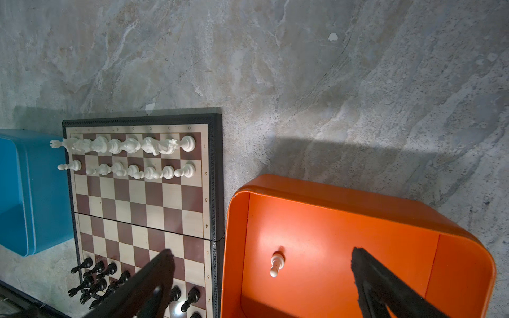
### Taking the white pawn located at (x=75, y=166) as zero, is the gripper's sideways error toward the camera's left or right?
Right.

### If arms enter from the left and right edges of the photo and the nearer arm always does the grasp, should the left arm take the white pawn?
Yes.

